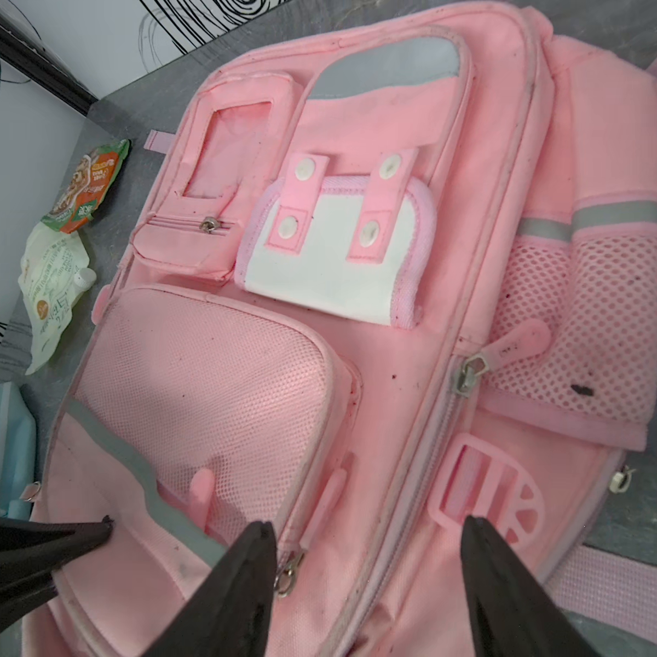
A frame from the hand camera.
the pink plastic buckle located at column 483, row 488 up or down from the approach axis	Down.
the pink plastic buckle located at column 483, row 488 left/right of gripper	Right.
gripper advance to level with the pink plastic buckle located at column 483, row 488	3.4 cm.
